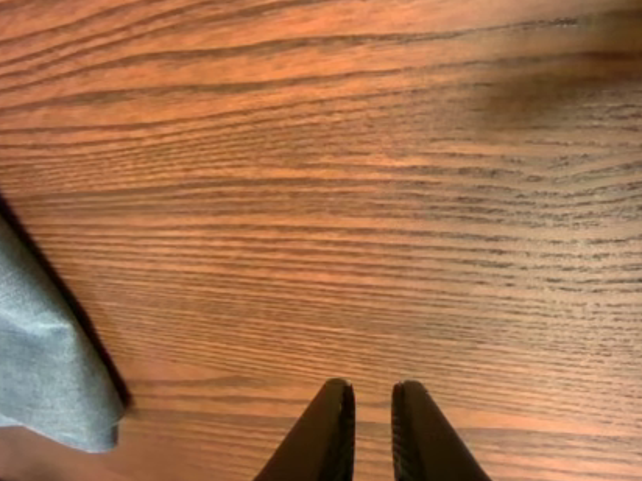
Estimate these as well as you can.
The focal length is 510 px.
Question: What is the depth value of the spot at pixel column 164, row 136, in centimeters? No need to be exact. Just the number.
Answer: 16

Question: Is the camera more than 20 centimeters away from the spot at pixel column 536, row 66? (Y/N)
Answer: N

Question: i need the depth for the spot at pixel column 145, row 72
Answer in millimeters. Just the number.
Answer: 152

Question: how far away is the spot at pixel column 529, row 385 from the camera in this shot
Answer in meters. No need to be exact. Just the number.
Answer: 0.15

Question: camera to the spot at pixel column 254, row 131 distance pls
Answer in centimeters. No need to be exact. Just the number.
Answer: 15

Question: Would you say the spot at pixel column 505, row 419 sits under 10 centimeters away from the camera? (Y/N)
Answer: N

